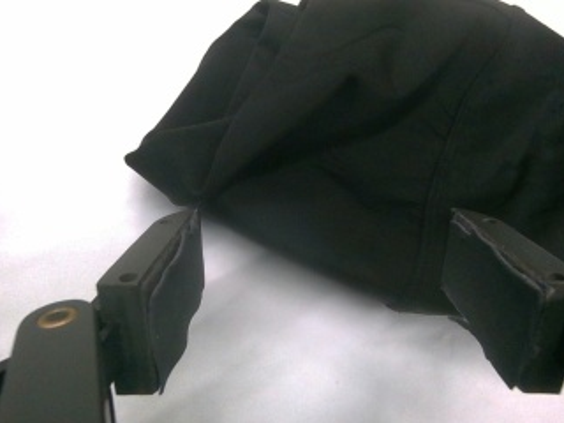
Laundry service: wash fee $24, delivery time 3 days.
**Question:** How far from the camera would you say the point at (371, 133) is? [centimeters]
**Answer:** 15.7

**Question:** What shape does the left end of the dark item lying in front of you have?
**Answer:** It narrows to a blunt, folded corner.

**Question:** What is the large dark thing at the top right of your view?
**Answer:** A piece of black fabric

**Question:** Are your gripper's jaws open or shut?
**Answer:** Open

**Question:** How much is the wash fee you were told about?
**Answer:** $24

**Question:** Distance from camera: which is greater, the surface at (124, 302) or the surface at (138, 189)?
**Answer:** surface at (138, 189)

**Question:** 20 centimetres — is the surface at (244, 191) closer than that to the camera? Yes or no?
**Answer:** yes

